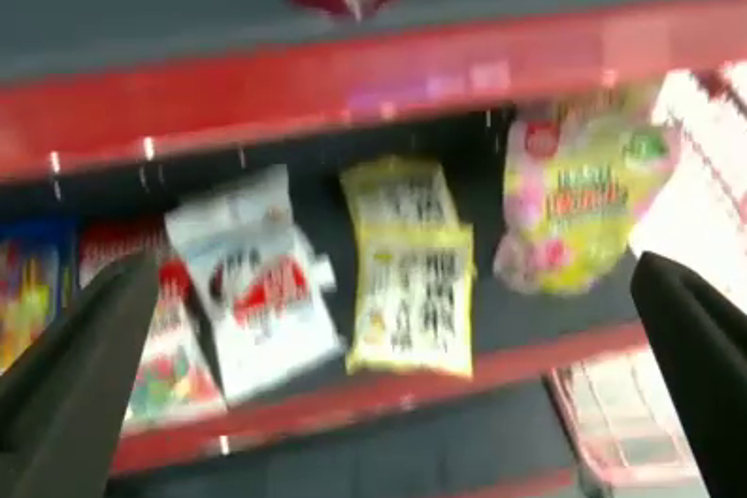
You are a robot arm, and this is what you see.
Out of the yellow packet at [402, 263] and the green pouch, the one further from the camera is the yellow packet.
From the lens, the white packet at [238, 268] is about 67.0 cm away.
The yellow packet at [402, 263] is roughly 12.3 cm across.
